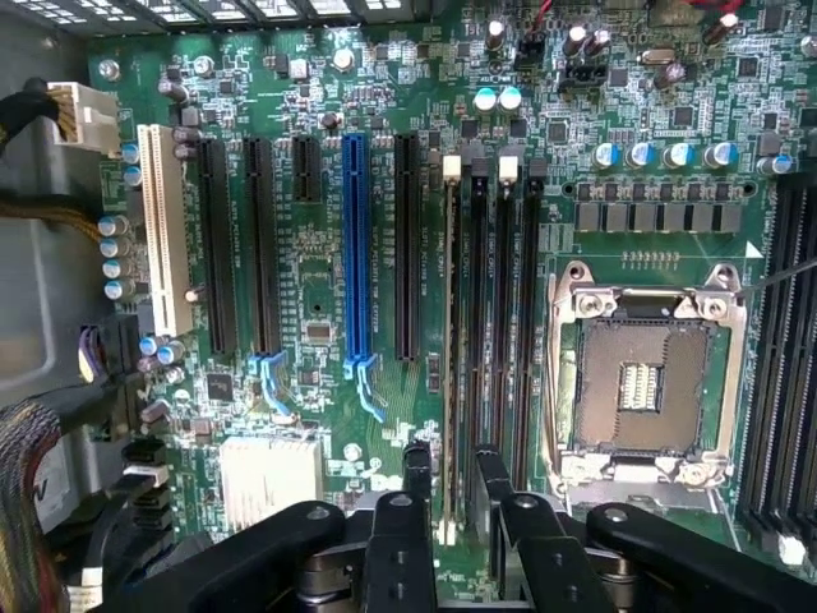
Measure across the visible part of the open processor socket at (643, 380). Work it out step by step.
True span ≈ 8.5 cm
Edge pixels: (639, 491), (648, 286)
Span in pixels = √((648 - 639)² + (491 - 286)²) = 205 px
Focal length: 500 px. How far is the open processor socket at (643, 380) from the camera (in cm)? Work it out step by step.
Depth = focal length · true span / span in pixels = 500 · 8.5 / 205 = 20.7 cm
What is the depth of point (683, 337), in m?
0.198
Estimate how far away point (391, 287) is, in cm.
21.1
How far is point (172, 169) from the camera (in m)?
0.204
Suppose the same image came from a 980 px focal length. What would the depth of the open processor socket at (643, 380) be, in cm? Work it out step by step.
Depth = focal length · true span / span in pixels = 980 · 8.5 / 205 = 40.6 cm
